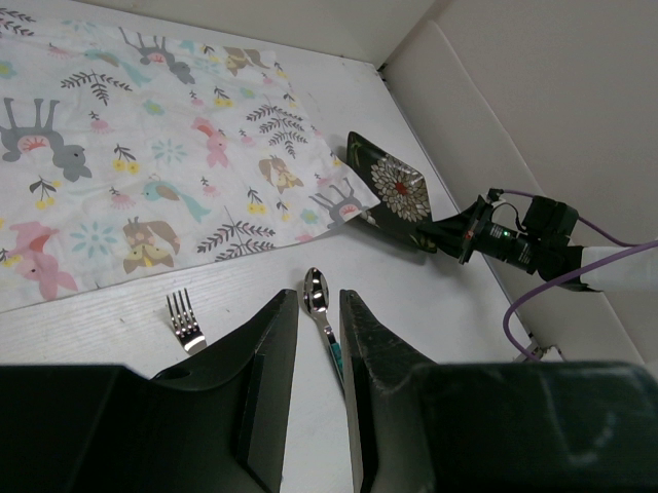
I want to know how far the placemat at x=123, y=175 is from the camera.
43.4 cm.
Depth of the point at x=432, y=279 from the viewer?
68.7 cm.
Checking: how far is the point at x=105, y=100 from my camera right now?
45.8 cm.
